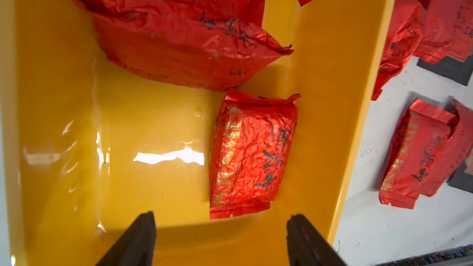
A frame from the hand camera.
Up or down from the gripper's aim in the wrist cam: how far to the storage box at pixel (x=55, y=82)? Measure in centimetres. Return JSON. Positive means down.

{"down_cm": -4.7}

How far does the single sachet at pixel (x=250, y=151) sit to either side of the jaws? Measure in centimetres. Return JSON. Count left as positive.

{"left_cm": -1.8}

Tell me how much farther the gripper must advance to line up with the storage box at pixel (x=55, y=82). Measure in centimetres. Return JSON.

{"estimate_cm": 3.5}

If the gripper moves 3 centimeters in the direction it points, is it still short of the single sachet at pixel (x=250, y=151), or not? Return JSON.

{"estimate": true}

